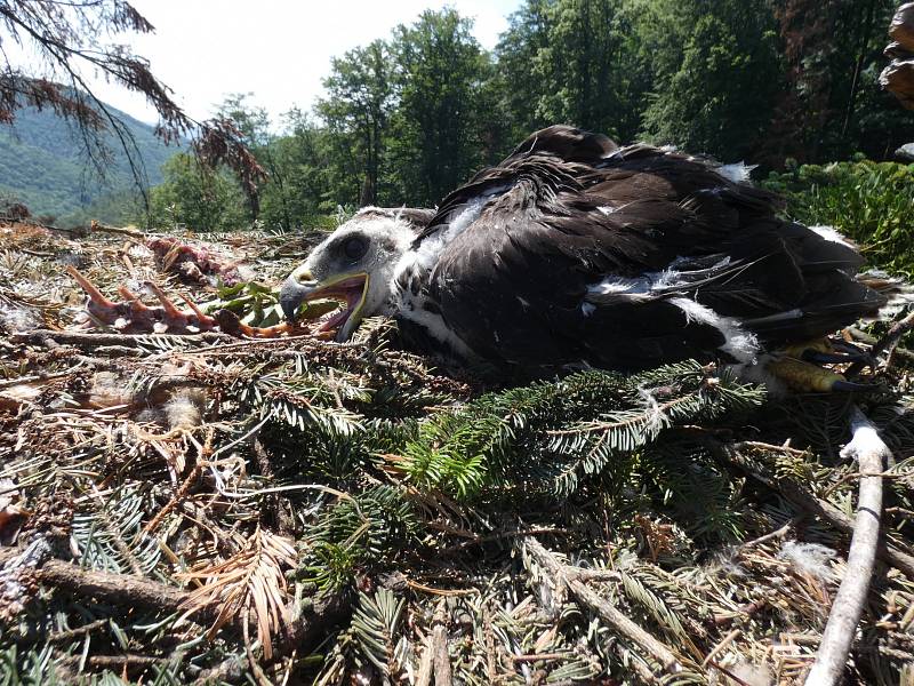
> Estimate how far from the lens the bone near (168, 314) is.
48.5 cm.
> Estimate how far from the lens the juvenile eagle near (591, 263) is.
46.6 cm.
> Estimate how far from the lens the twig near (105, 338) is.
43.3 cm.
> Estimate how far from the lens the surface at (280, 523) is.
32.8 cm.
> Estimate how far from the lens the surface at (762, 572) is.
31.4 cm.
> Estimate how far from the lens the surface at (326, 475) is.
35.5 cm.
